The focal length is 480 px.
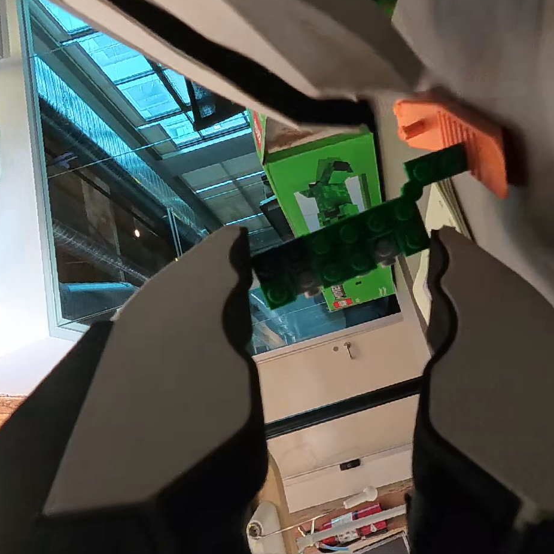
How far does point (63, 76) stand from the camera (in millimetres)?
4829

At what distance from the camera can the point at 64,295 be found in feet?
12.453

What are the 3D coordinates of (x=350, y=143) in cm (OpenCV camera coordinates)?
(5.0, -8.7, 30.7)

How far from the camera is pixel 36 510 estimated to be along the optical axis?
0.066 meters

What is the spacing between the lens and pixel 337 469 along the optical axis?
141.75 inches

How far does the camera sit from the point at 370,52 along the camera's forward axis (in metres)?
0.087

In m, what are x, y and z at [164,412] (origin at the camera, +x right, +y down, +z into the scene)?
(-0.016, 0.021, 0.077)

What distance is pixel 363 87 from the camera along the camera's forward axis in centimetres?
9.4

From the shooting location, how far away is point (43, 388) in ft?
0.274

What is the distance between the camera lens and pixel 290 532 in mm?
376

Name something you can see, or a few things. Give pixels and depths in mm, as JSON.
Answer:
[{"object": "flat dark-green Lego assembly", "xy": [349, 249], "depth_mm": 128}, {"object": "orange brick separator", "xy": [458, 134], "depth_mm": 125}]
